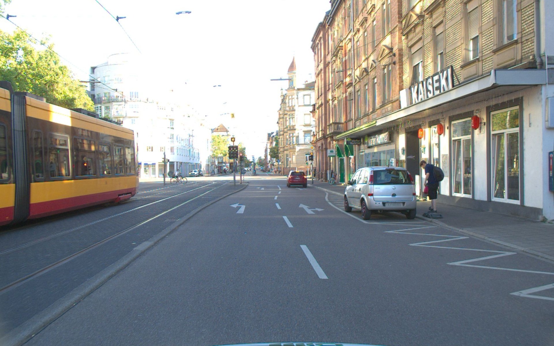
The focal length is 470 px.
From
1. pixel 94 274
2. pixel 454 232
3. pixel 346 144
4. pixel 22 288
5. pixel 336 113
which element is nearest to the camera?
pixel 22 288

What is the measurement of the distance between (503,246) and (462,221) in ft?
12.6

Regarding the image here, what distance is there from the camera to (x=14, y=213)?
1093cm

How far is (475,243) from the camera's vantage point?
9821mm

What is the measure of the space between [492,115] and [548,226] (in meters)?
4.90

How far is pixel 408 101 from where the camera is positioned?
68.4 feet

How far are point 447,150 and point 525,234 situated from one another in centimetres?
867

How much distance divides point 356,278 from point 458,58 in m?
14.1

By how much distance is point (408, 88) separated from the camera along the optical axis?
2084 cm

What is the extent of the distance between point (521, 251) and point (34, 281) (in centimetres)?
837

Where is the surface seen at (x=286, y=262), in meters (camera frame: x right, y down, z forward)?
(0.09, 1.45, 7.69)

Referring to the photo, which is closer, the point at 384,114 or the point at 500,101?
the point at 500,101

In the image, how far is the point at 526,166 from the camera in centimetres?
1347

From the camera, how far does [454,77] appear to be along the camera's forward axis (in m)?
16.0

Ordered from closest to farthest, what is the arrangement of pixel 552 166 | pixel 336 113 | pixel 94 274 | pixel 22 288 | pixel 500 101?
pixel 22 288, pixel 94 274, pixel 552 166, pixel 500 101, pixel 336 113

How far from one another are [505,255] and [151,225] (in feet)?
27.2

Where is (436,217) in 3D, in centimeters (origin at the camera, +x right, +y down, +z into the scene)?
(469, 138, 1413)

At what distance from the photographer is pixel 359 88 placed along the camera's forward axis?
35036 mm

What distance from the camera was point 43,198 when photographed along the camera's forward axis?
40.6 ft

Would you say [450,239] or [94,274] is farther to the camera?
[450,239]

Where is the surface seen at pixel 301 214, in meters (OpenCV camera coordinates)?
(0.67, 1.43, 15.90)

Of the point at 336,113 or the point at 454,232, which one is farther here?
the point at 336,113

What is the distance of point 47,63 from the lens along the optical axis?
4280cm
